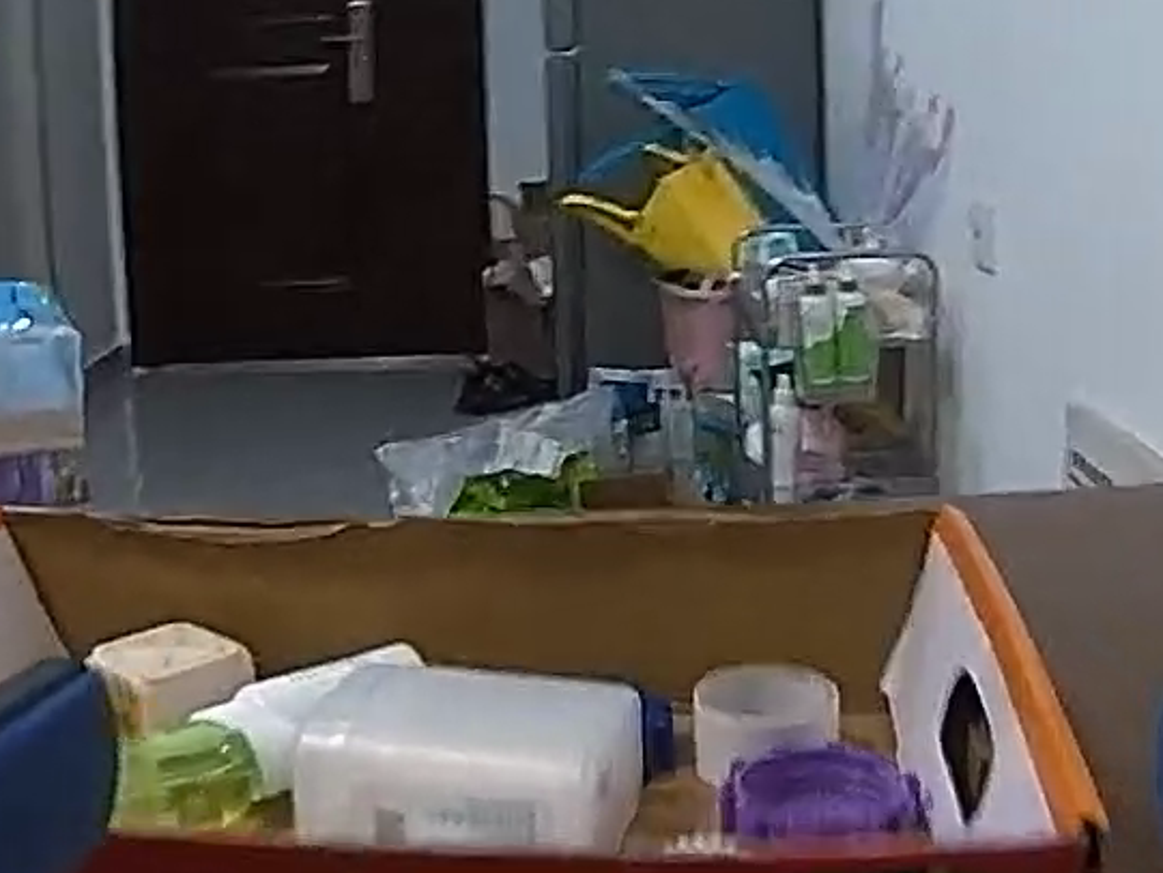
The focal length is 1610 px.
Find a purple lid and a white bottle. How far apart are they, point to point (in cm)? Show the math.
Purple lid: pixel (824, 788), depth ≈ 41.9 cm
White bottle: pixel (469, 757), depth ≈ 40.4 cm
Difference in the image plane ≈ 9.5 cm
Depth difference = 41.9 − 40.4 = 1.5 cm
Total distance = √(difference in the image plane² + depth difference²) = √(9.5² + 1.5²) = 9.6 cm
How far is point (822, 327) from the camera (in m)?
2.11
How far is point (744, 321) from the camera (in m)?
2.43
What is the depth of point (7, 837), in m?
0.11
